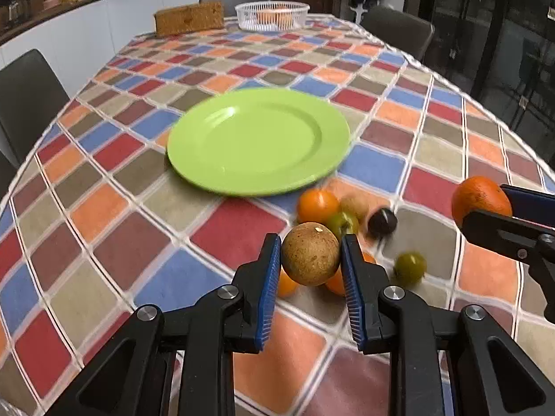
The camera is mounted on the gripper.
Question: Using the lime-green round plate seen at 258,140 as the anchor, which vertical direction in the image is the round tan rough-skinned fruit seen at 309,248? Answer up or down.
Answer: down

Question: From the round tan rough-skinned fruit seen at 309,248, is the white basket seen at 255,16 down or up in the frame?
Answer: up

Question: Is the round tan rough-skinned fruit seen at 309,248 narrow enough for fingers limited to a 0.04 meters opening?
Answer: yes

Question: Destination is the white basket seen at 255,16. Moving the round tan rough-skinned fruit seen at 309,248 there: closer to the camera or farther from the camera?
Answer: farther

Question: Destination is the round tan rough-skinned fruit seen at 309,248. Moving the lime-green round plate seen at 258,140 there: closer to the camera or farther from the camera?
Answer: closer

